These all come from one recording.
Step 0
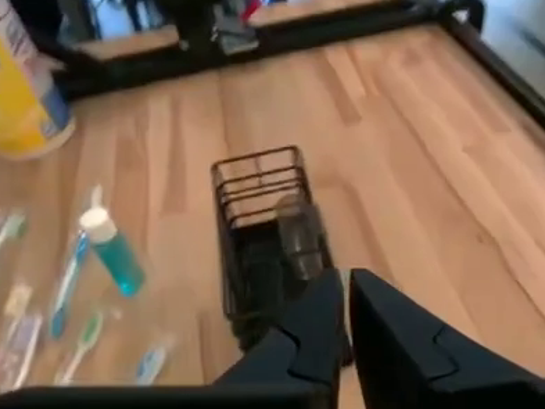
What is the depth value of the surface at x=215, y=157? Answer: 54.3 cm.
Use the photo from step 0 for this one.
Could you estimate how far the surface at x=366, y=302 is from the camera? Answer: 8.7 cm.
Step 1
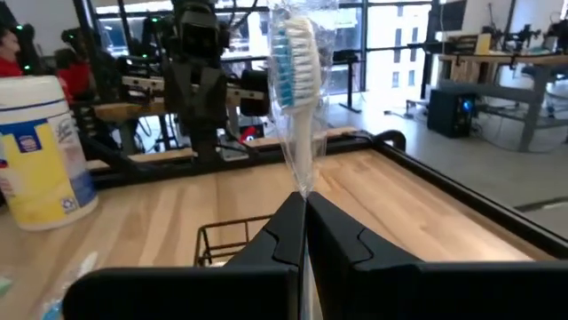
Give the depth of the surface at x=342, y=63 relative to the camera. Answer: 422.0 cm.
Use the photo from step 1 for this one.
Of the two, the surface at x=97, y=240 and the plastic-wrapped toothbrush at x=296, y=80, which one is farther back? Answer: The surface at x=97, y=240.
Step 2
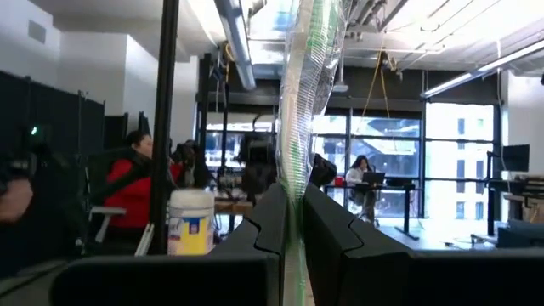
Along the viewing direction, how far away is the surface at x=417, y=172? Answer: 452.0 cm.
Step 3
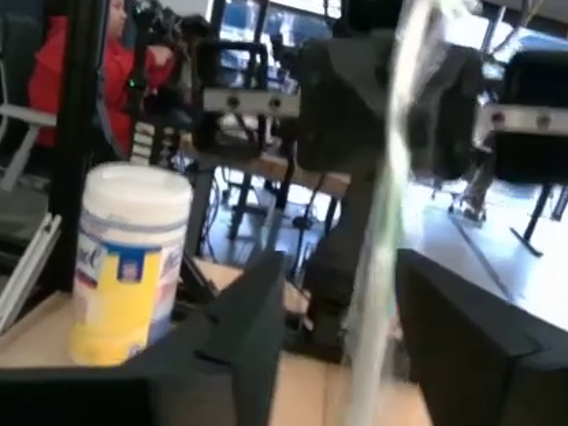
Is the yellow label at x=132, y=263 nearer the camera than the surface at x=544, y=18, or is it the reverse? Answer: The yellow label at x=132, y=263.
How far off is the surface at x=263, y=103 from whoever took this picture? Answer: 21.7 cm.
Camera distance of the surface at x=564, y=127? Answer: 19.3 cm.
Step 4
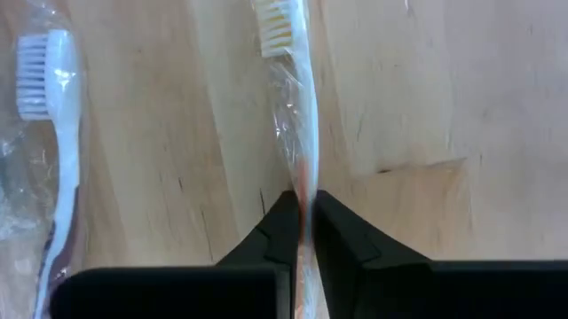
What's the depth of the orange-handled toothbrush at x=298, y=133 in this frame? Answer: 9.7 cm.
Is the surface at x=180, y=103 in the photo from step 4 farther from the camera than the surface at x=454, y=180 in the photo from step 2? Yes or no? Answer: No.
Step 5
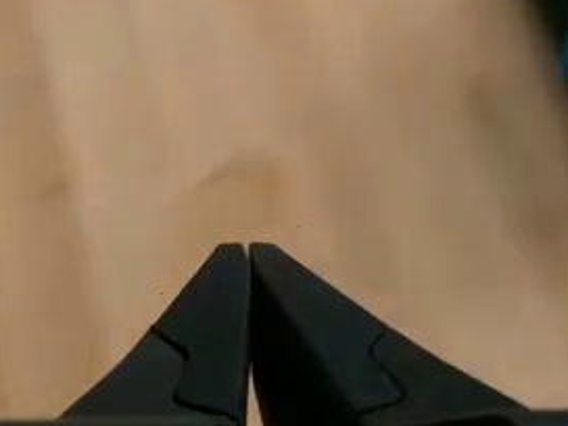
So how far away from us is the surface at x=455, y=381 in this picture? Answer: 6.8 cm.
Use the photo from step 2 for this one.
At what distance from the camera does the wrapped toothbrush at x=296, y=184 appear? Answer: 9.6 cm.
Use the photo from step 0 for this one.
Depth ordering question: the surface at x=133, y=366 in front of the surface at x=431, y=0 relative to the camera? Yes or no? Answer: Yes.
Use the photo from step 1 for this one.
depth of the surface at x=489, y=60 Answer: 269.4 cm.
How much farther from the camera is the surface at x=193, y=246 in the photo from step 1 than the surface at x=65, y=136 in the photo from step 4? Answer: 27.3 cm.
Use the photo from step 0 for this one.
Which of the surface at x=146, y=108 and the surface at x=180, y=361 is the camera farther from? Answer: The surface at x=146, y=108.
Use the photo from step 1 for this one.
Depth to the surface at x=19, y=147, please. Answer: 37.1 cm.
